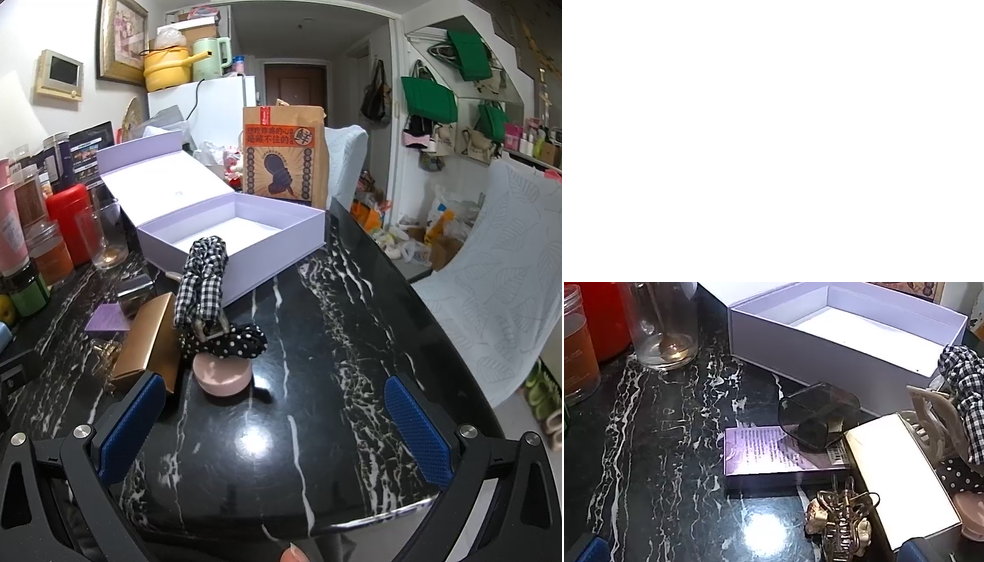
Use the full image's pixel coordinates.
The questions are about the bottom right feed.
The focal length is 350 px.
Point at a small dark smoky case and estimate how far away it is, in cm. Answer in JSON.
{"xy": [818, 412], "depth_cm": 23.4}
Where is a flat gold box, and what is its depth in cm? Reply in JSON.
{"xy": [900, 481], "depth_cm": 19.7}
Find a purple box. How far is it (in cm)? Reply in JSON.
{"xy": [775, 458], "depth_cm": 24.9}
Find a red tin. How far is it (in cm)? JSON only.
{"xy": [590, 292], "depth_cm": 33.4}
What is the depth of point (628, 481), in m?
0.254
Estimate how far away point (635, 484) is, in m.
0.251
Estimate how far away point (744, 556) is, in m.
0.206
